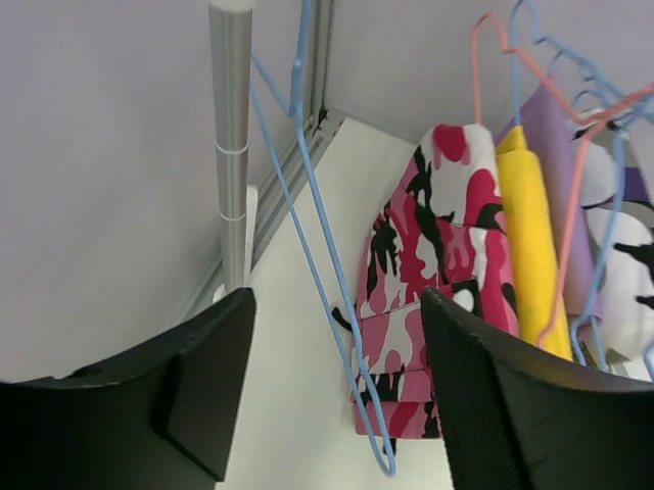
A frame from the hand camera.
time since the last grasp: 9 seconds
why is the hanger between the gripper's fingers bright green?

it's not green, the hanger between the fingers is light blue.

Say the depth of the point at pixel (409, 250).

0.472 m

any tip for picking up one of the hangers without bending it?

grip the thin frame gently

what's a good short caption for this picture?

gripper near hangers and folded fabric

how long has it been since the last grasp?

9 seconds

